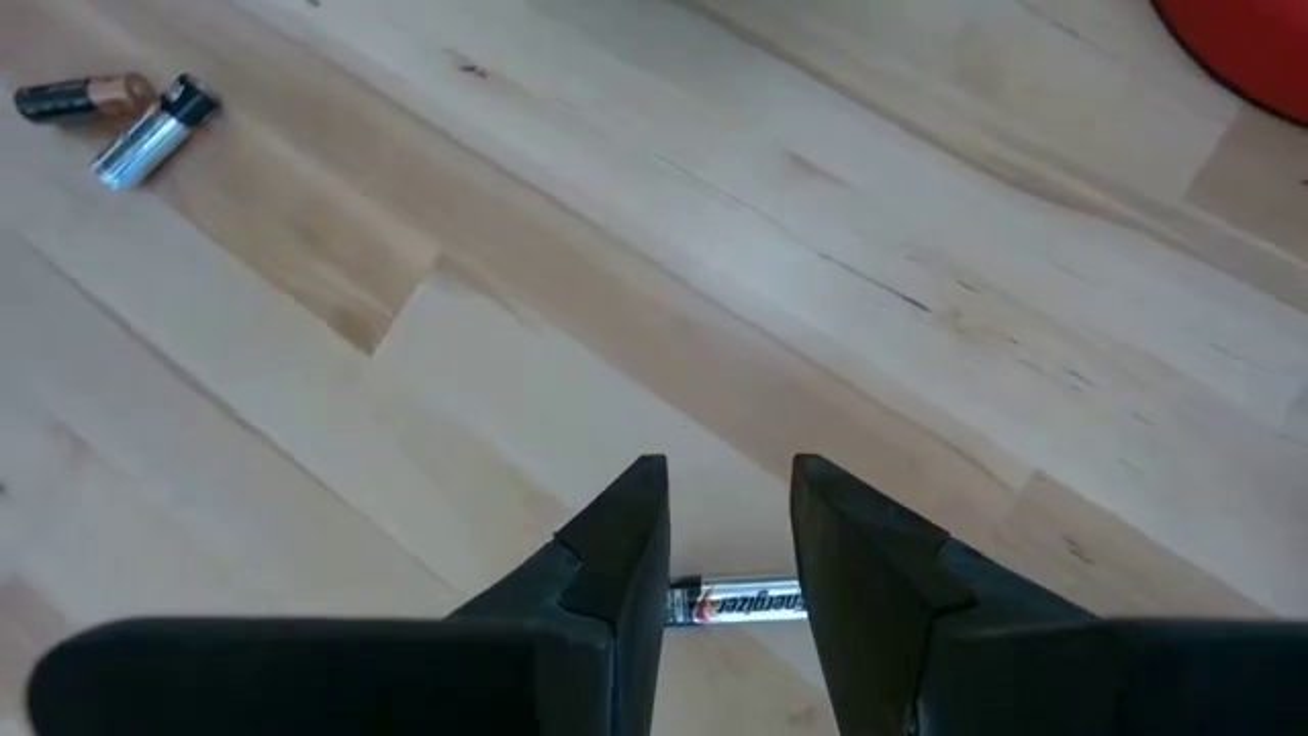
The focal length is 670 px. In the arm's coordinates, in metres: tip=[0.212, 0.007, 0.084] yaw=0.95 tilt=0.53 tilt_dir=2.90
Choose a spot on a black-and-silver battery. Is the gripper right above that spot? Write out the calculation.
Black-and-silver battery: pixel (189, 103)
Spot straight below the gripper: (762, 477)
Offset right in the picture ≈ -0.202 m
Offset up in the picture ≈ 0.131 m
Picture right, in the arm's axes = (cos(yaw), sin(yaw)) = (cos(0.95), sin(0.95)) = (0.582, 0.813)
Picture up, in the arm's axes = (-sin(yaw), cos(yaw)) = (-0.813, 0.582)
Move = offset right × picture right + offset up × picture up = -0.202 × (0.582, 0.813) + 0.131 × (-0.813, 0.582) = (-0.224, -0.088) m
New position = tip + move = (0.212, 0.007) + (-0.224, -0.088) = (-0.012, -0.081) m
Length of the move = √((-0.224)² + (-0.088)²) = 0.241 m
Lined up (within 0.02 m)? 0.241 ≥ 0.02, so no
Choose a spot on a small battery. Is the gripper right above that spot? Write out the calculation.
Small battery: pixel (74, 101)
Spot straight below the gripper: (762, 477)
Offset right in the picture ≈ -0.247 m
Offset up in the picture ≈ 0.134 m
Picture right, in the arm's axes = (cos(yaw), sin(yaw)) = (cos(0.95), sin(0.95)) = (0.582, 0.813)
Picture up, in the arm's axes = (-sin(yaw), cos(yaw)) = (-0.813, 0.582)
Move = offset right × picture right + offset up × picture up = -0.247 × (0.582, 0.813) + 0.134 × (-0.813, 0.582) = (-0.253, -0.123) m
New position = tip + move = (0.212, 0.007) + (-0.253, -0.123) = (-0.041, -0.116) m
Length of the move = √((-0.253)² + (-0.123)²) = 0.281 m
Lined up (within 0.02 m)? 0.281 ≥ 0.02, so no
